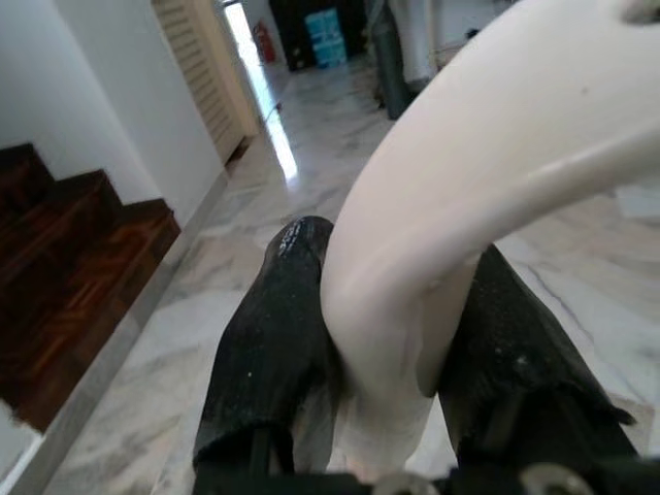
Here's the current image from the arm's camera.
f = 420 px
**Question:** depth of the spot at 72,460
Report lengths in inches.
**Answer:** Maybe 40.2 inches.

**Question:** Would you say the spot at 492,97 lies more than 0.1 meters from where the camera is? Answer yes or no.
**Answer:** no

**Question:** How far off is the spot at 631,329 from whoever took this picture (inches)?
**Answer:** Depth: 36.0 inches.

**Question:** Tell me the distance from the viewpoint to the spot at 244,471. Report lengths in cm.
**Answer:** Depth: 7.0 centimeters.

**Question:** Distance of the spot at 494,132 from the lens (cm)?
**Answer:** Maybe 6.4 centimeters.

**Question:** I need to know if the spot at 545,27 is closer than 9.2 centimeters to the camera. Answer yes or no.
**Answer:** yes

